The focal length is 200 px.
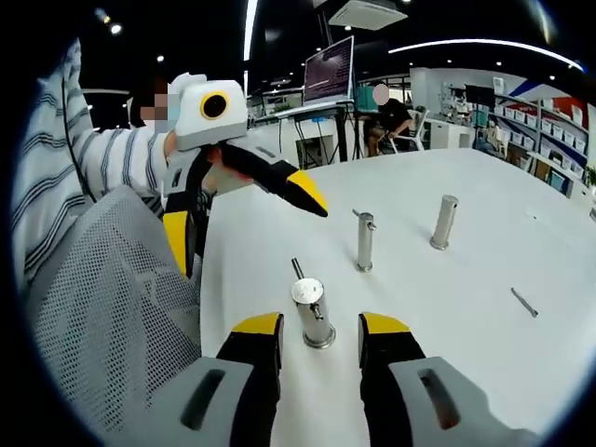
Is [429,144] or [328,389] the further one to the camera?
[429,144]

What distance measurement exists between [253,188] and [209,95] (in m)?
0.33

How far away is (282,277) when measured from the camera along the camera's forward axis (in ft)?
0.68

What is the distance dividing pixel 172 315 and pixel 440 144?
3774 millimetres

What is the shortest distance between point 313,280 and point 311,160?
2.53 metres

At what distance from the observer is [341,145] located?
2.624 ft

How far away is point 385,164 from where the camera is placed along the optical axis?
1.630 ft

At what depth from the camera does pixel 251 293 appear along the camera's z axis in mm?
194

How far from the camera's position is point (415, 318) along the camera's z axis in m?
0.14

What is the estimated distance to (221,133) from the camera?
0.547 ft

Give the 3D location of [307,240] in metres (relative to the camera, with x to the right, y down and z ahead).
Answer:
(-0.003, 0.017, 0.258)

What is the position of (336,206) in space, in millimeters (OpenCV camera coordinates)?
(45, -36, 328)

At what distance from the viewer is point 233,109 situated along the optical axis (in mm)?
155

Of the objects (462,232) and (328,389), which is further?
(462,232)

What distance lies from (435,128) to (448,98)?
8.095 feet

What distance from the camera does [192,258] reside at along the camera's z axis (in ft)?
0.39

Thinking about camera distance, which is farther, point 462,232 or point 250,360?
point 462,232
